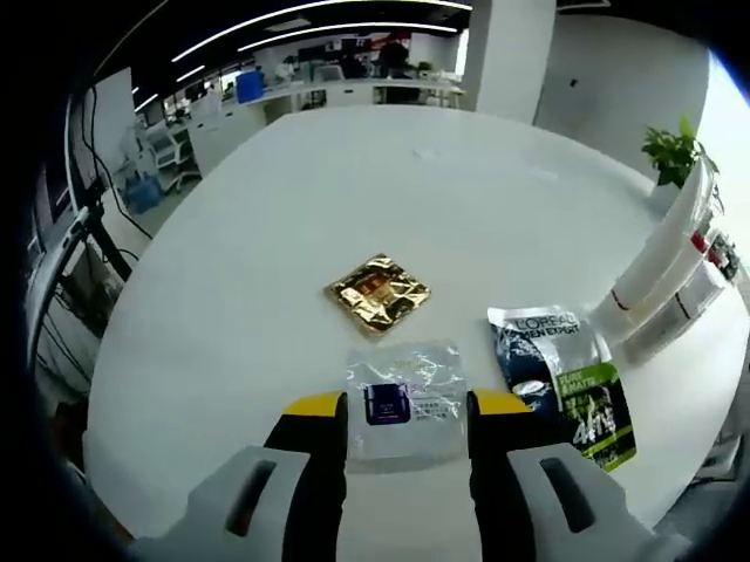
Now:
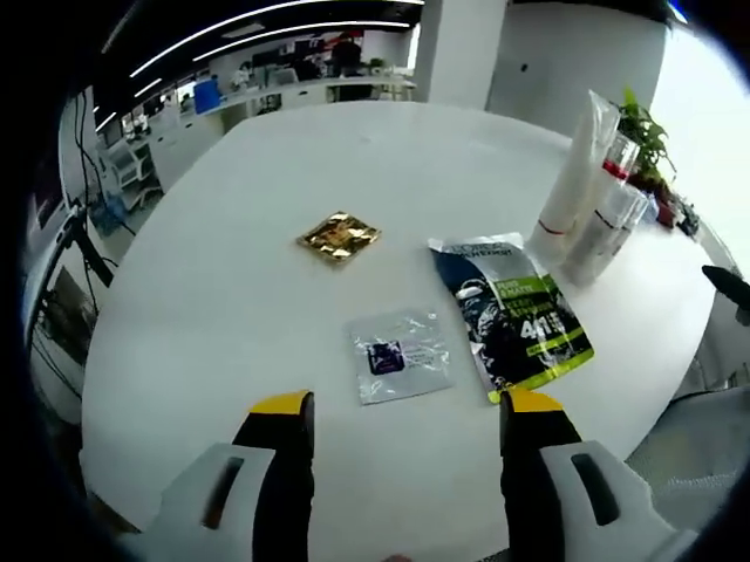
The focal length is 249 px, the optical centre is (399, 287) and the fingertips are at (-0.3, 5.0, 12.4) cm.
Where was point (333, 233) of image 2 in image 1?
[373, 287]
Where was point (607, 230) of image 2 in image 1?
[683, 319]
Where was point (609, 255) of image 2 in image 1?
[674, 337]
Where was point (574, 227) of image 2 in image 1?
[648, 305]
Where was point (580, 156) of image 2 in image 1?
[674, 229]
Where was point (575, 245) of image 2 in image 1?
[645, 326]
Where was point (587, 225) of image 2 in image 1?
[664, 309]
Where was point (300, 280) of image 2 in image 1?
[329, 345]
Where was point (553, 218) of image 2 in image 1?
[630, 295]
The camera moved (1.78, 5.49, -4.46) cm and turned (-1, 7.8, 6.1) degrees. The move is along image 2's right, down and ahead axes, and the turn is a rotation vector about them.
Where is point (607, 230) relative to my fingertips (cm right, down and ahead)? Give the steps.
Same point in image 1: (683, 319)
Lens distortion: too large to triangulate
Depth by eye ≈ 16.9 cm
Right of the camera ≈ 19.7 cm
Down from the camera ≈ -5.5 cm
From the fingertips = (right, down, depth) - fingertips = (19.7, -5.5, 16.9) - (-0.3, 5.0, 12.4) = (20.0, -10.5, 4.5) cm
If I closed now, would that point be between the fingertips? no
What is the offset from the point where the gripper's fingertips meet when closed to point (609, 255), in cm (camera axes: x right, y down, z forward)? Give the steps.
Same point in image 1: (674, 337)
Lens distortion: too large to triangulate
Depth by eye ≈ 19.7 cm
Right of the camera ≈ 23.0 cm
Down from the camera ≈ -3.5 cm
From the fingertips = (right, down, depth) - fingertips = (23.0, -3.5, 19.7) - (-0.3, 5.0, 12.4) = (23.3, -8.5, 7.3) cm
If I closed now, would that point be between the fingertips? no
